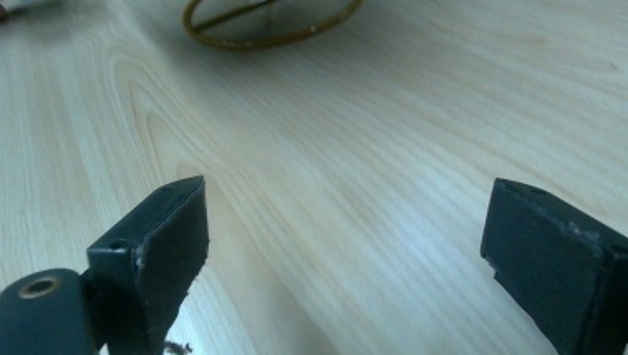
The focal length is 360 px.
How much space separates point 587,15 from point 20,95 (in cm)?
40.3

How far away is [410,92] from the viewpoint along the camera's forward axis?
0.700 feet

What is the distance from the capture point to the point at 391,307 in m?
0.133

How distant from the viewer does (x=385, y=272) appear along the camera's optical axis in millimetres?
142

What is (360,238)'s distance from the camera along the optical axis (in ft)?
0.504

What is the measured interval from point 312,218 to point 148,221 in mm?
97

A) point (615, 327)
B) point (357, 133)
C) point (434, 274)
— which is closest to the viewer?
point (615, 327)

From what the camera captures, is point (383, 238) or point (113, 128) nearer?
point (383, 238)

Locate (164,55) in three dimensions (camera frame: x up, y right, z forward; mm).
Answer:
(94, -116, 278)

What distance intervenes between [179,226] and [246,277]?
75 mm

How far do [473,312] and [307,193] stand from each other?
3.36 inches

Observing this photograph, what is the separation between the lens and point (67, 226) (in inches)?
6.94

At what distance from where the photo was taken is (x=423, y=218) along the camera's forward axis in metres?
0.156

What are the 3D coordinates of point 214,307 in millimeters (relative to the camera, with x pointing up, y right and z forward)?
(-51, -39, 141)

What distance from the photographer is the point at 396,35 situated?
0.841ft

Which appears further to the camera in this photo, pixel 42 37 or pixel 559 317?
pixel 42 37

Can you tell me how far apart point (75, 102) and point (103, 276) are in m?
0.236

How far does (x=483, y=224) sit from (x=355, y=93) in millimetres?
107

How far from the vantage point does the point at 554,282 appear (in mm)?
74

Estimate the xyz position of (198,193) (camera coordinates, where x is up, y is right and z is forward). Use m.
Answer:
(-0.004, -0.029, 0.088)

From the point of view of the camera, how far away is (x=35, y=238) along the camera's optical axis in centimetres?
17.4

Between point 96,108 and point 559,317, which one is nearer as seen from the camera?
point 559,317

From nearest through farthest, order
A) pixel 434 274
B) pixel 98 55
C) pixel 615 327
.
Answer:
pixel 615 327 < pixel 434 274 < pixel 98 55
